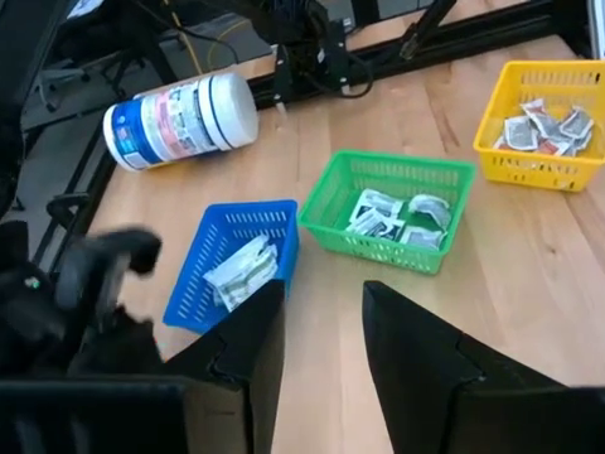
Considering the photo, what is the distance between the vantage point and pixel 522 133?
0.472m

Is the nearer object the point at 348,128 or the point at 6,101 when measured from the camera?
the point at 6,101

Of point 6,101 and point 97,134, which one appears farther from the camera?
point 97,134

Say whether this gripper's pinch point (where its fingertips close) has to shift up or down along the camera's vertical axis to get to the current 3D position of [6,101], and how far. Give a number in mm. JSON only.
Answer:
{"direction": "up", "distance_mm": 94}

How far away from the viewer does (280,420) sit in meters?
0.357

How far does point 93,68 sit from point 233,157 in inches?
134.73

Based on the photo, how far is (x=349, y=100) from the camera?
62.6 cm

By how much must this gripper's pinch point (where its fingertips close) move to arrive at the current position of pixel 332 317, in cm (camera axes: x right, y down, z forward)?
(2.4, 6.9, 29.8)

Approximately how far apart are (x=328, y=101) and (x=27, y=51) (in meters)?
0.457

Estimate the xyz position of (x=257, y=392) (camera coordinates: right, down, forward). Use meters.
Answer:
(-0.008, 0.028, 0.069)

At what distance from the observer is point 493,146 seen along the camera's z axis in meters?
0.465

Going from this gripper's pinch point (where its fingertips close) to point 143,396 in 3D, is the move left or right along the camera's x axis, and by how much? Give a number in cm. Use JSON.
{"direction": "left", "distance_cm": 1.8}

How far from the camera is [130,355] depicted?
0.735 feet

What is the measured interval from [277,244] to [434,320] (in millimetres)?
400

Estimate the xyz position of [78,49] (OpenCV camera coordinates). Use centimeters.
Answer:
(-185.3, -146.6, 327.5)

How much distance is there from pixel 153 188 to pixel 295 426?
42.8 centimetres

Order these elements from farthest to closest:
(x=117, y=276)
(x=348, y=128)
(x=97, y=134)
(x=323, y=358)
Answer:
(x=97, y=134), (x=348, y=128), (x=323, y=358), (x=117, y=276)

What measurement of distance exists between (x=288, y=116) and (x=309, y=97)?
0.153 feet

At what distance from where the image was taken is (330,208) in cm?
46.6

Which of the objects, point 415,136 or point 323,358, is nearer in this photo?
point 323,358

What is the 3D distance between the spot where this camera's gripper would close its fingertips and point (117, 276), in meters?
0.143

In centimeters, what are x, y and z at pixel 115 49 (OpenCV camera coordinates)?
(-148.7, -140.5, 316.0)

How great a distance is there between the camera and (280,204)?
1.459ft

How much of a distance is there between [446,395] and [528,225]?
406mm

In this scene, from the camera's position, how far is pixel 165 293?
48.7cm

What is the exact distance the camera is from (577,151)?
442 millimetres

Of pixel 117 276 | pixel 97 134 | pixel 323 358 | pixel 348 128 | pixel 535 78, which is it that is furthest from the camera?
pixel 97 134
